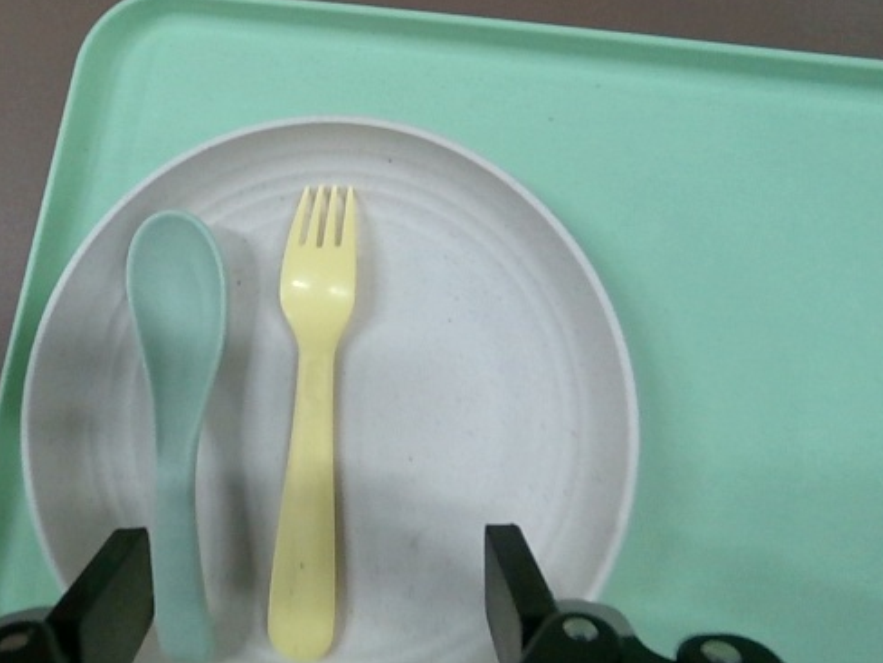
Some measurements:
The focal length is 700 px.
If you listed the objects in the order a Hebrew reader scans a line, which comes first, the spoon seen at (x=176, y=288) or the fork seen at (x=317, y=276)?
the fork
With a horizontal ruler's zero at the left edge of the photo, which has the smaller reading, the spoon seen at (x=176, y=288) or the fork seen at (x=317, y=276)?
the spoon
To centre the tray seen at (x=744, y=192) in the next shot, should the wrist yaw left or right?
right
